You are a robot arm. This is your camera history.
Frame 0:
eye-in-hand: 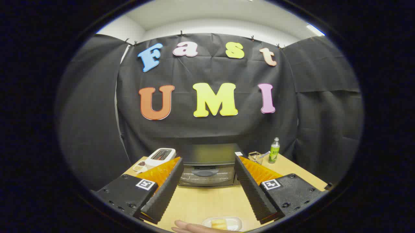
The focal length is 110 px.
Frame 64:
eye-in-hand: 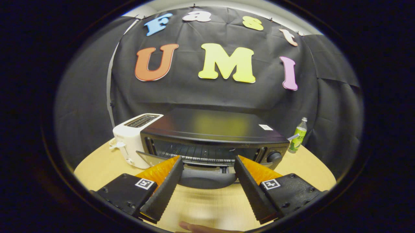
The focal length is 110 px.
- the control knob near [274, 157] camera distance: 17.1 cm
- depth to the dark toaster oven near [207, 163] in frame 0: 36.7 cm
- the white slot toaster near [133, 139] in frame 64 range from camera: 21.1 cm
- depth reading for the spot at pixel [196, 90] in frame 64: 54.1 cm
